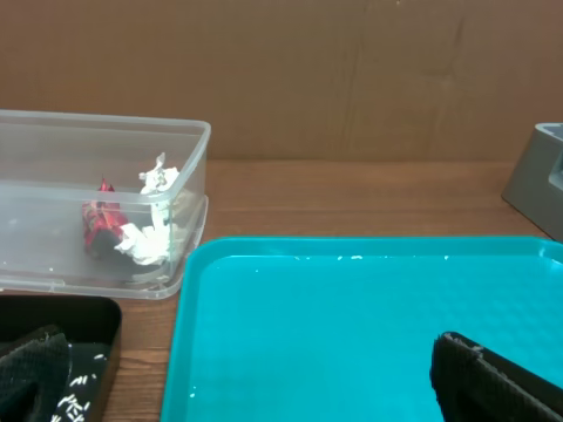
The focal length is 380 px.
- Say the depth of the spot at x=380, y=303. Give it in cm. Number only.
= 34.8
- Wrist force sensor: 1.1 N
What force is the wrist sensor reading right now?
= The wrist force sensor reads 1.1 N.
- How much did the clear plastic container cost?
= The photo can't tell me what the container cost.
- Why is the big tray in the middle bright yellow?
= The big tray isn't yellow; it's a turquoise blue.
- How far back from the lens is the spot at x=122, y=303? Give it in cm. Number only.
= 32.5
- Say the depth of the cardboard wall at x=344, y=70. Give it in cm. Number only.
= 56.5
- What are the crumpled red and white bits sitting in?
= A clear plastic container.
